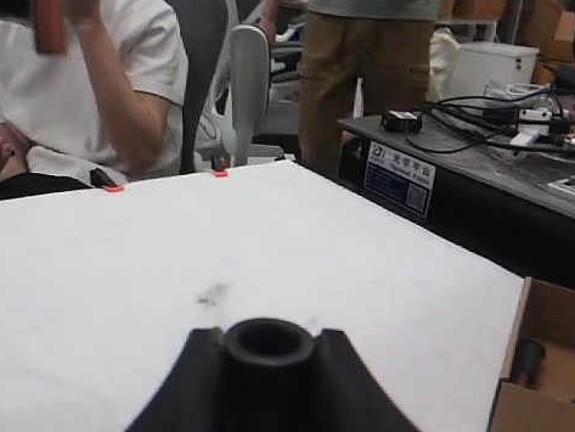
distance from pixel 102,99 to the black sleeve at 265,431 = 83.8 centimetres.
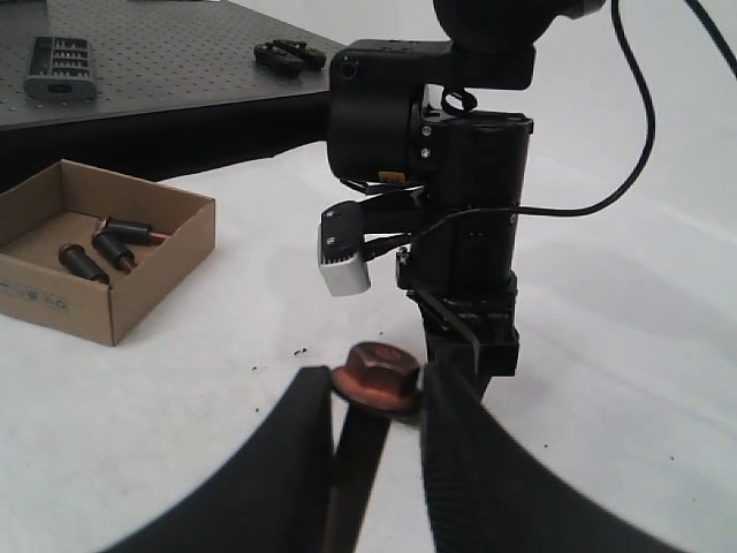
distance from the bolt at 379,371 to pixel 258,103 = 66.7 centimetres.
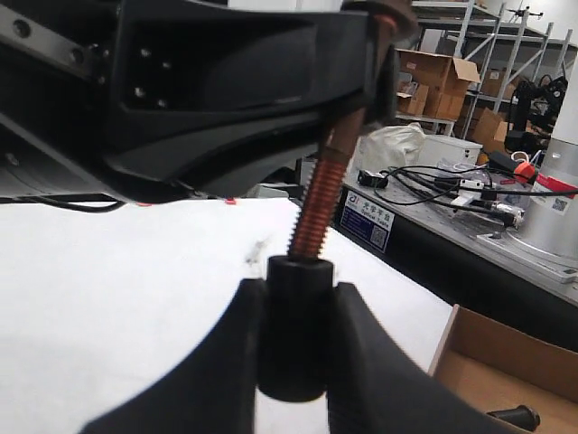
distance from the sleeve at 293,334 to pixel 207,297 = 38.1 centimetres.
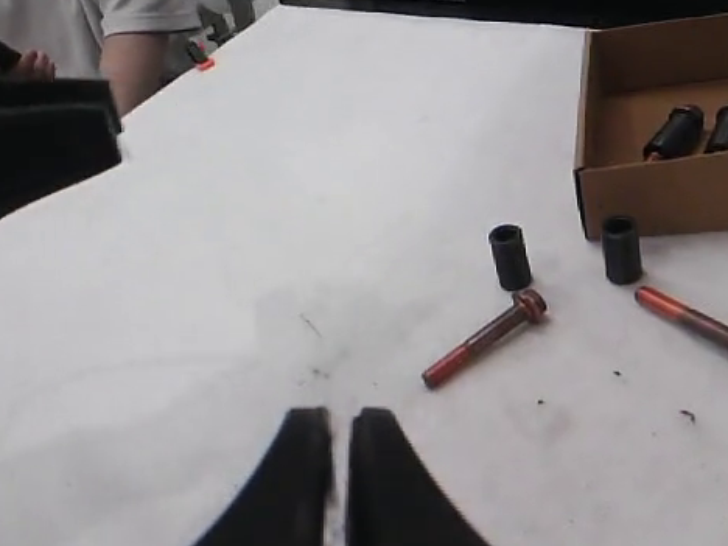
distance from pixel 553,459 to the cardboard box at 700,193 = 16.5 centimetres.
